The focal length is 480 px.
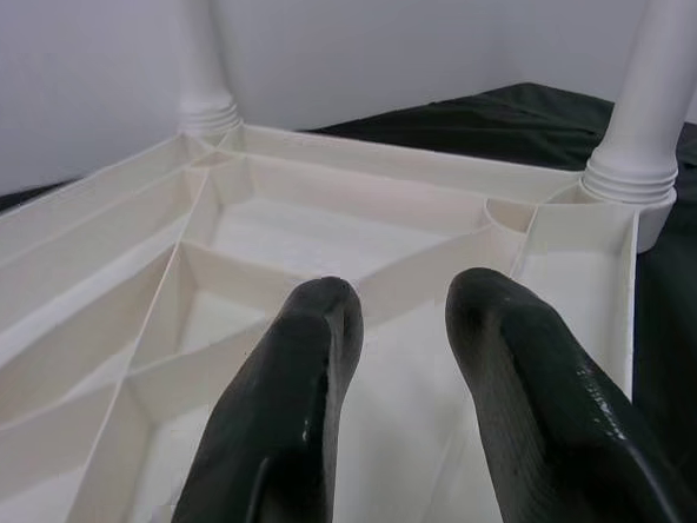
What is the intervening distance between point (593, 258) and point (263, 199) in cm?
24.5

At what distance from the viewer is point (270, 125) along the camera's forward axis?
45.8 cm

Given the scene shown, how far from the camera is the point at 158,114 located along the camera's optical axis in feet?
1.322

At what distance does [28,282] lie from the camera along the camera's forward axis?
0.259 m

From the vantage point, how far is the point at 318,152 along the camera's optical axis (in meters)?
0.395

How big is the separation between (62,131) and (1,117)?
38 mm

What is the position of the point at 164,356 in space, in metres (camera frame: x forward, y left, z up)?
(0.232, 0.088, -0.045)

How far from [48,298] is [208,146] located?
19.7 cm

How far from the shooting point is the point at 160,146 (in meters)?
0.405

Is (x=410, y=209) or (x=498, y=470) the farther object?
(x=410, y=209)

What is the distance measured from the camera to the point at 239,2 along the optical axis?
0.404 metres

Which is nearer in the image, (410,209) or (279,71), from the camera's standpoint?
(410,209)

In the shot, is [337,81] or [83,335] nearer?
[83,335]

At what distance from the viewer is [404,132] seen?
48.2 cm

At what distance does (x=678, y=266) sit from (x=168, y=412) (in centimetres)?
30.3

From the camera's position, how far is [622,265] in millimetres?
265

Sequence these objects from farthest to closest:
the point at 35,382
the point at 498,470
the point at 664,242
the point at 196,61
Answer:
the point at 196,61 > the point at 664,242 > the point at 35,382 > the point at 498,470

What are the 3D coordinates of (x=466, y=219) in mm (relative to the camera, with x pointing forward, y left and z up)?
(311, -77, 27)

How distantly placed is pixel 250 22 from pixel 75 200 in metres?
0.212

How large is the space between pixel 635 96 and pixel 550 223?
0.086m

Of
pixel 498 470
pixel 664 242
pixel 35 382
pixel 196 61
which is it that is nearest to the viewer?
pixel 498 470

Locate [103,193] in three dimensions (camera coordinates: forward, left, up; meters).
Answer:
(0.346, 0.175, 0.048)

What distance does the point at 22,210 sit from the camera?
28.7cm
